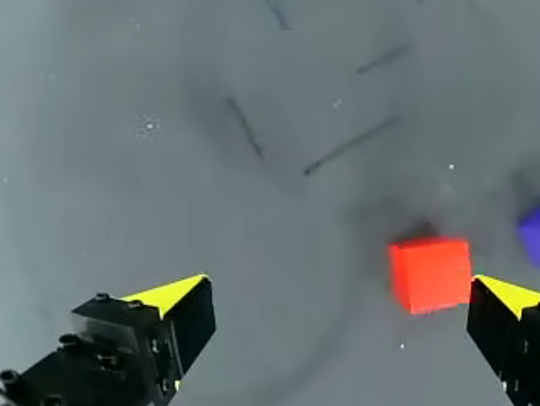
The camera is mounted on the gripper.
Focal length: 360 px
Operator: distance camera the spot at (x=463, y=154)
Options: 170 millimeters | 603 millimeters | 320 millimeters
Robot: 170 millimeters
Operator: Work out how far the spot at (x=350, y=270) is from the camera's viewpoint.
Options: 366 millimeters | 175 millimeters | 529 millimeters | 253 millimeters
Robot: 175 millimeters
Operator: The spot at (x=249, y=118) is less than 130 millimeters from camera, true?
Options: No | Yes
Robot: No
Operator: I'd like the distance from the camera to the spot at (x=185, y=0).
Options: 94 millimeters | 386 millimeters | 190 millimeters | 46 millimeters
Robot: 190 millimeters
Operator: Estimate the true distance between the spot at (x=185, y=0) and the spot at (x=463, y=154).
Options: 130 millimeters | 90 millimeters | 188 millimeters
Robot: 188 millimeters
